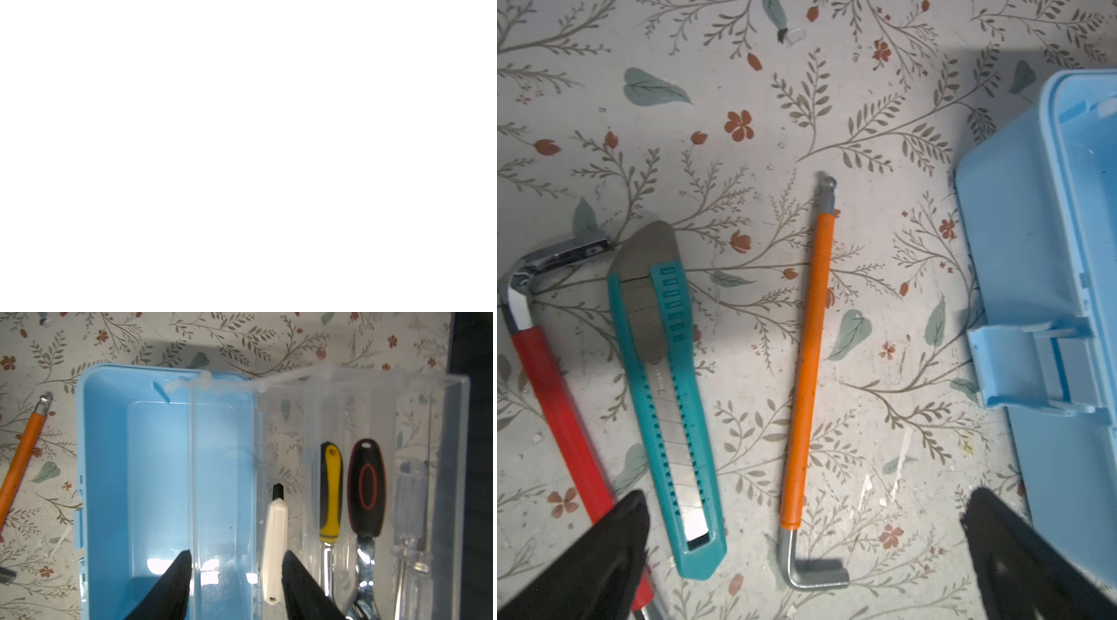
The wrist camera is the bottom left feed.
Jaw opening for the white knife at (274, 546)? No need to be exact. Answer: around 22 mm
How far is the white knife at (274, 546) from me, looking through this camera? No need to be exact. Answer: around 157 mm
